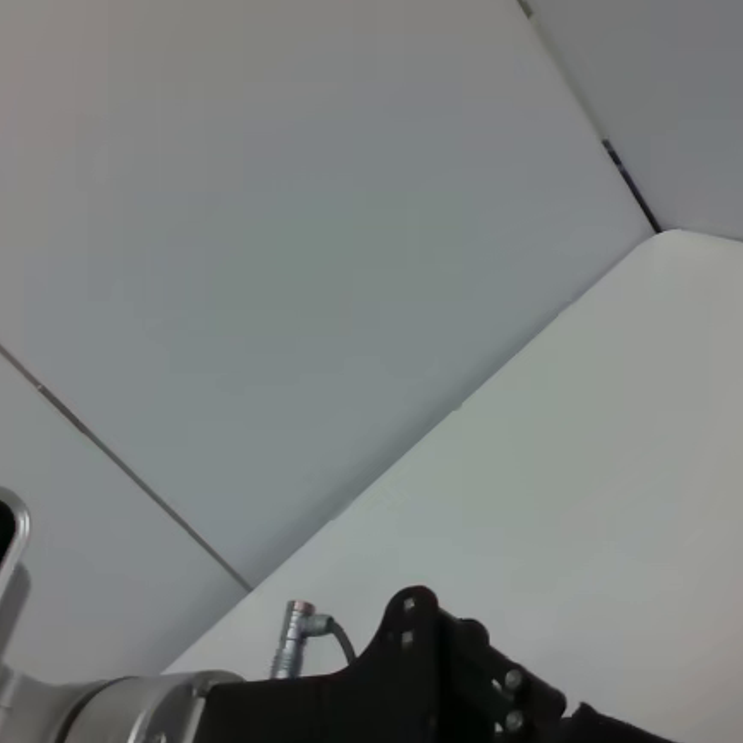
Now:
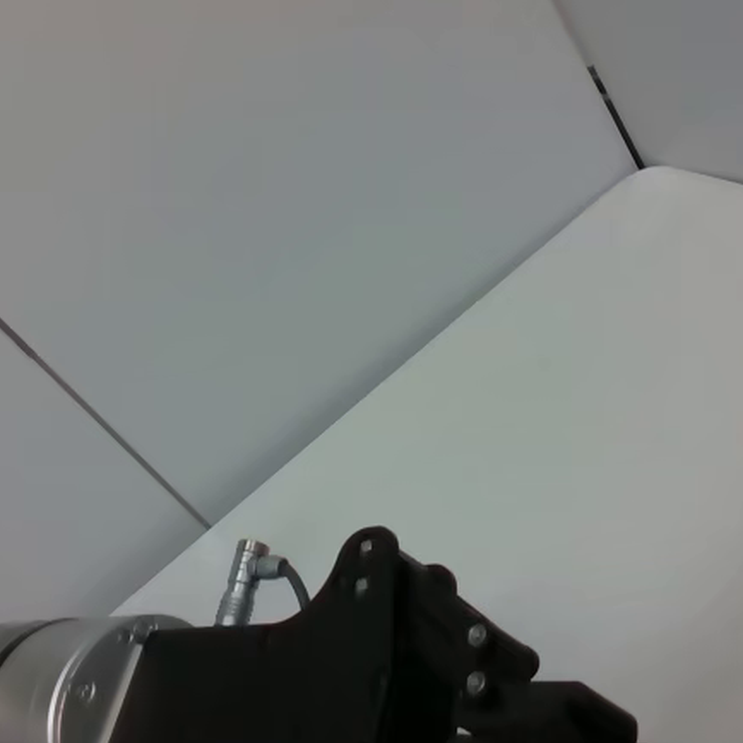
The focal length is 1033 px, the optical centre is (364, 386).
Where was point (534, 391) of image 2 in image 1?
[563, 449]
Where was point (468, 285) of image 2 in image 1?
[495, 348]
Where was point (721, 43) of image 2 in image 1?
[727, 115]
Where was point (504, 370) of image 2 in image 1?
[533, 430]
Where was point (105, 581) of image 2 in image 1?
[153, 645]
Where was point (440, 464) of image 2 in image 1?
[475, 523]
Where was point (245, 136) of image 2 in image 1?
[279, 216]
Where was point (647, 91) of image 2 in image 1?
[660, 160]
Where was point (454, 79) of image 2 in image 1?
[475, 155]
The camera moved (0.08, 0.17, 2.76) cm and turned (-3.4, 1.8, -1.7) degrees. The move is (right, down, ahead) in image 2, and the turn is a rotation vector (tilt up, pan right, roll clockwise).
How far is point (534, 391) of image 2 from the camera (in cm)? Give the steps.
Match in image 1: (563, 449)
Lens distortion: small
Corrected for the turn = (563, 449) rotated by (3.4, -1.8, 1.7) degrees = (528, 393)
Shift in x = 528 - 534 = -6 px, too small to triangulate
Depth ~ 61.4 cm
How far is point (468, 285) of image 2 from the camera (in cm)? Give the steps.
Match in image 1: (495, 348)
Lens distortion: small
Corrected for the turn = (495, 348) rotated by (3.4, -1.8, 1.7) degrees = (465, 290)
Shift in y = 290 - 285 = 5 px, too small to triangulate
Depth ~ 73.6 cm
